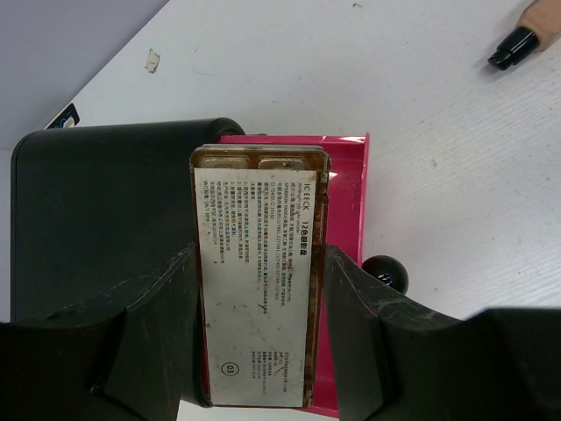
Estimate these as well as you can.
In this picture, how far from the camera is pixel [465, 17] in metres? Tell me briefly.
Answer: Maybe 0.309 m.
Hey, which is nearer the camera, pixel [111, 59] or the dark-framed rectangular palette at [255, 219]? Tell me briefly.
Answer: The dark-framed rectangular palette at [255, 219], it seems.
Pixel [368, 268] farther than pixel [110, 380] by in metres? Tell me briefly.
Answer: by 0.157 m
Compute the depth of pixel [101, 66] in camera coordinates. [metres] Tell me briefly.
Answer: 0.486 m, roughly.
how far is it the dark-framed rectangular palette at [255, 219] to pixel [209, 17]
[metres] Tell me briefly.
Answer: ~0.379 m
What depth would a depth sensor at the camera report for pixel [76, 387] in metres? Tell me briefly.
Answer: 0.061 m or so.
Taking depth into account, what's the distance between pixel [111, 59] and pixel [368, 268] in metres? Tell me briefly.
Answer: It comes to 0.465 m.
